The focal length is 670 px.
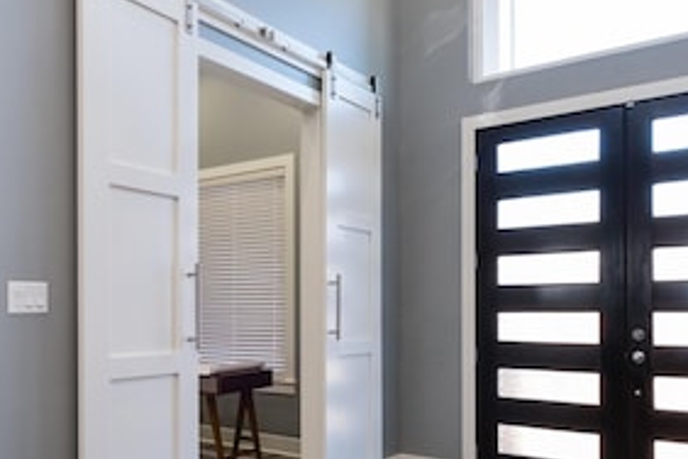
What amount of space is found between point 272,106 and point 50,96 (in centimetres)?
326

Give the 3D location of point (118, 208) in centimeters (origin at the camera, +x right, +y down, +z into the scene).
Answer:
(-95, -8, 276)

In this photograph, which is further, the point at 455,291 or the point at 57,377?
the point at 455,291

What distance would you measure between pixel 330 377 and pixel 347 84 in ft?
6.18

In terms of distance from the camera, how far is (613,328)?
426cm

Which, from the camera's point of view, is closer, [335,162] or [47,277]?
[47,277]

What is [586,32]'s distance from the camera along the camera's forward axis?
4.71 metres

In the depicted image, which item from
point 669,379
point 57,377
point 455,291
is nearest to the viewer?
point 57,377

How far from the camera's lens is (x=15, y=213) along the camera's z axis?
2.42 metres

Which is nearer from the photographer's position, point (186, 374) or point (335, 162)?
point (186, 374)

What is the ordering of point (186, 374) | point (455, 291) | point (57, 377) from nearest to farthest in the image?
1. point (57, 377)
2. point (186, 374)
3. point (455, 291)

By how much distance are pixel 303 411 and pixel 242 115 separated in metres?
2.85

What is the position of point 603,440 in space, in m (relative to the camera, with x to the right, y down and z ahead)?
(1.57, 1.32, 4.21)

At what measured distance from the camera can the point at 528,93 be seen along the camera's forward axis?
185 inches

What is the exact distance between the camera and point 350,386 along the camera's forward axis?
14.1 feet

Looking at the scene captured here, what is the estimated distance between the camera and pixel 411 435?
484 cm

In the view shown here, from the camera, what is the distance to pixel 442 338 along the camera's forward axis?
15.8ft

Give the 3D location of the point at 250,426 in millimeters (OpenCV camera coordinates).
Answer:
(-769, 1582, 5189)

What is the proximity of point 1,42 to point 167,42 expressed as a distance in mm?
791

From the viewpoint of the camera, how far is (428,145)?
5031 millimetres

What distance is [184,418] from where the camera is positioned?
296cm

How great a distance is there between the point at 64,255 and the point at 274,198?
128 inches

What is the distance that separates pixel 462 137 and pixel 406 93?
577 millimetres
